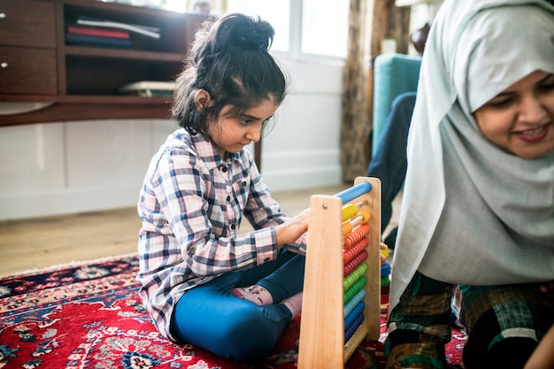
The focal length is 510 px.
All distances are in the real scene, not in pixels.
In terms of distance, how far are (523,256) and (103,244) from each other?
1373 millimetres

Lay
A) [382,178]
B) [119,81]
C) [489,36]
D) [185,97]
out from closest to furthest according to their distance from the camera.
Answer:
1. [489,36]
2. [185,97]
3. [382,178]
4. [119,81]

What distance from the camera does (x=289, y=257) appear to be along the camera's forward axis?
123cm

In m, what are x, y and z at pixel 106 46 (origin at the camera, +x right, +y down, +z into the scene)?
(-0.64, -0.52, 1.91)

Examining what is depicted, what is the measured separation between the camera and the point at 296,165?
121 inches

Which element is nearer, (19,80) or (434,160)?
(434,160)

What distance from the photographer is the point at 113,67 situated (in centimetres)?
228

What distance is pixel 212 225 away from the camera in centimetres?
106

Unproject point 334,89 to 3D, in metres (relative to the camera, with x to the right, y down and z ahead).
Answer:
(0.36, -0.59, 3.19)

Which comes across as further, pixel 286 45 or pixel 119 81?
pixel 286 45

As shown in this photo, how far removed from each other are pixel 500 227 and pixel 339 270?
29cm

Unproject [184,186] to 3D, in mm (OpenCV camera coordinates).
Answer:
(-176, 3, 975)

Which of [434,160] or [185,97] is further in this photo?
[185,97]

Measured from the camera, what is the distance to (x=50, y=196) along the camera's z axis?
2.20m

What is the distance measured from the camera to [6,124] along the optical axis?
1.78 meters

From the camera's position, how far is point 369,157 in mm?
2766

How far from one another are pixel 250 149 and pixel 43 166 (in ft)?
3.57

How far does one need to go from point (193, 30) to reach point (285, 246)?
1227 mm

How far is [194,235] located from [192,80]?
0.33 m

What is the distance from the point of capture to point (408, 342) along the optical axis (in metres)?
0.90

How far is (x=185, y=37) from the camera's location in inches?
82.3

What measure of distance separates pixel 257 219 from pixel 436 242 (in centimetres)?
47

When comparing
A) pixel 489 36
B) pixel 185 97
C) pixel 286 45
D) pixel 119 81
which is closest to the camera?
pixel 489 36
